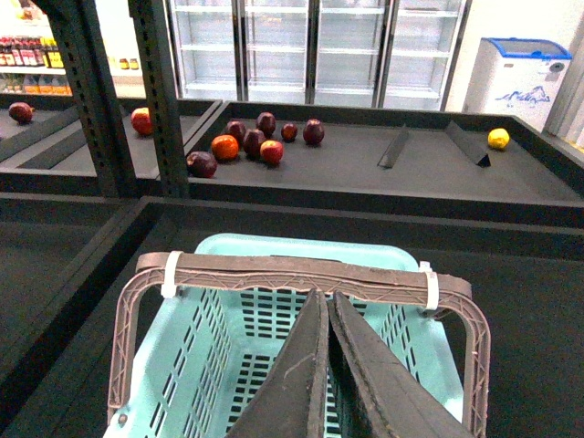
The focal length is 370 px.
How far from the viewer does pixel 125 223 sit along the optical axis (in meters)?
0.755

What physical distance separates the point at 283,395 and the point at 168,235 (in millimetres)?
796

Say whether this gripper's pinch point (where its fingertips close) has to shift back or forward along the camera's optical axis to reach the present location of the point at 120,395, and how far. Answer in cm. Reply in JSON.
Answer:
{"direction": "forward", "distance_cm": 18.7}

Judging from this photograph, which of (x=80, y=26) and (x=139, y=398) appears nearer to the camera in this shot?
(x=139, y=398)

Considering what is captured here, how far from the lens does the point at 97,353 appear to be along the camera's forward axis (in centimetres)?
55.1

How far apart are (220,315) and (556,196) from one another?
3.324ft

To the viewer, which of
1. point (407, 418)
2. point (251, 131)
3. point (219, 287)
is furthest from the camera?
point (251, 131)

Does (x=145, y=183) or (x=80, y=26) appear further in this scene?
(x=145, y=183)

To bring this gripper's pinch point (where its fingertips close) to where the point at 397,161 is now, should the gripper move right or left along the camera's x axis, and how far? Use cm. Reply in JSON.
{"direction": "right", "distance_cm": 34.8}

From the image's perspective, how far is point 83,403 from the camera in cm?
49.0

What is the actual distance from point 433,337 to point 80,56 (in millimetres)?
769

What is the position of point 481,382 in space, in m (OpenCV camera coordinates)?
(0.142, 0.119, 0.269)

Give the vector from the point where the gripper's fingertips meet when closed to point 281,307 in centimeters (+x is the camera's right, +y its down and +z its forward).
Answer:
(-2.4, 10.4, 43.6)

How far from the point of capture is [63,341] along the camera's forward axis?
55.6 centimetres

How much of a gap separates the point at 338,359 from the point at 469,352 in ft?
0.777

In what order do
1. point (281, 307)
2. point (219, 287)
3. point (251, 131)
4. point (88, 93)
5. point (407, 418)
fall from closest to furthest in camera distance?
1. point (407, 418)
2. point (219, 287)
3. point (281, 307)
4. point (88, 93)
5. point (251, 131)

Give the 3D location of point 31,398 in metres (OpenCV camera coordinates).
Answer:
(-0.351, 0.236, 0.488)

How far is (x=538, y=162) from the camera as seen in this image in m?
1.226

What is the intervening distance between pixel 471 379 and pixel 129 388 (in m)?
0.268

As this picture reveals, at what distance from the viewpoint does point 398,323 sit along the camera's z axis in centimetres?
45.1

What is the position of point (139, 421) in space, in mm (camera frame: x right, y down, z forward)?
(-128, 165, 302)

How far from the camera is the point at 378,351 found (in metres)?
0.073

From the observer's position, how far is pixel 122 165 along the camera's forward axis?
849 millimetres

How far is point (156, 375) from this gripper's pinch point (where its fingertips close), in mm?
294

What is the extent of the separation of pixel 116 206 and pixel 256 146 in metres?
0.512

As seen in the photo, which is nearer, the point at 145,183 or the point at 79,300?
the point at 79,300

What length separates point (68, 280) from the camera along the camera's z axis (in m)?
0.609
